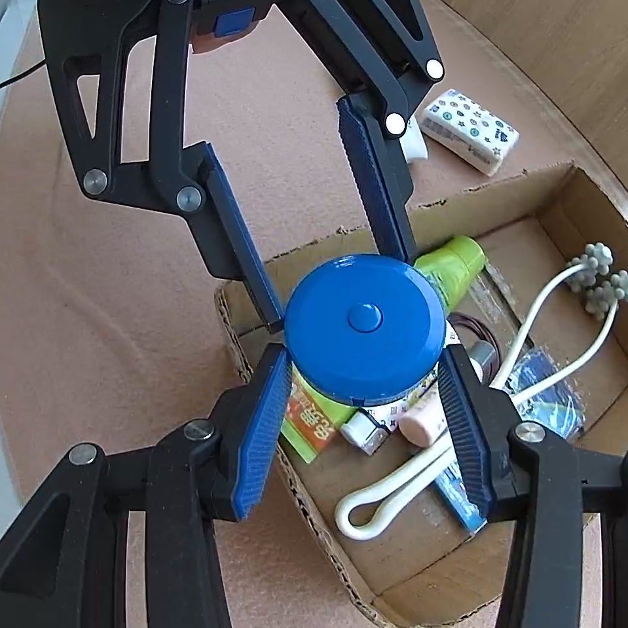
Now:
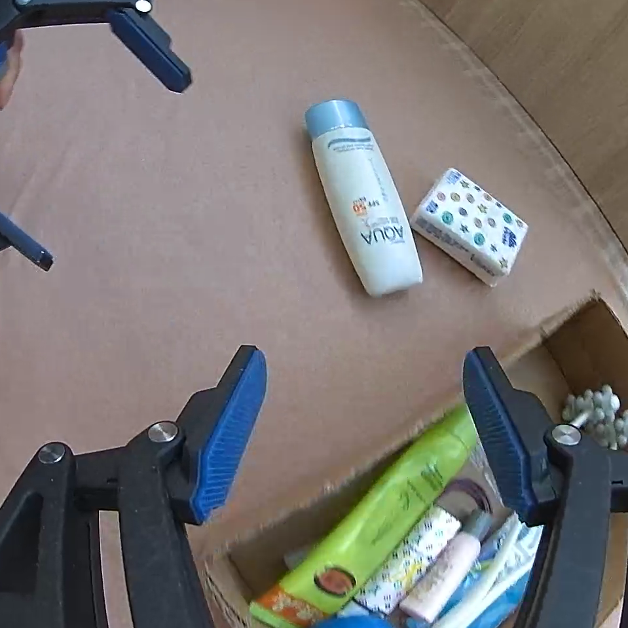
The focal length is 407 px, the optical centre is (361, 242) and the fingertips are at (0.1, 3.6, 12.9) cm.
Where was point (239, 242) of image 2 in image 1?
[280, 132]
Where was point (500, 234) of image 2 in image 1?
[493, 132]
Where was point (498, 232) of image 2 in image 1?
[490, 130]
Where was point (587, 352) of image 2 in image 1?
[577, 228]
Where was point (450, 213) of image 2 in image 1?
[450, 113]
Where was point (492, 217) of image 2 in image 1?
[485, 120]
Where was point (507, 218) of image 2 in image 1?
[499, 124]
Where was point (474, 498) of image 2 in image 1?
[475, 331]
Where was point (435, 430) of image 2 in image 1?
[439, 250]
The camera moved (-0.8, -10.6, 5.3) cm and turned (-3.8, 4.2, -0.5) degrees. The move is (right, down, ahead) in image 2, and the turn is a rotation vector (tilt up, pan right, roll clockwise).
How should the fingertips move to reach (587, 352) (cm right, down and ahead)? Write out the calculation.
Same point in image 1: (577, 228)
Lens distortion: too large to triangulate
Depth by eye ≈ 23.5 cm
Right of the camera ≈ 15.2 cm
Down from the camera ≈ 7.4 cm
From the fingertips = (right, down, depth) - fingertips = (15.2, 7.4, 23.5) - (0.1, 3.6, 12.9) = (15.1, 3.8, 10.6) cm
Between the fingers? no
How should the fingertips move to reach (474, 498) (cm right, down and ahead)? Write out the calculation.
Same point in image 1: (475, 331)
Lens distortion: too large to triangulate
Depth by eye ≈ 19.1 cm
Right of the camera ≈ 6.4 cm
Down from the camera ≈ 14.5 cm
From the fingertips = (right, down, depth) - fingertips = (6.4, 14.5, 19.1) - (0.1, 3.6, 12.9) = (6.3, 10.9, 6.2) cm
Between the fingers? no
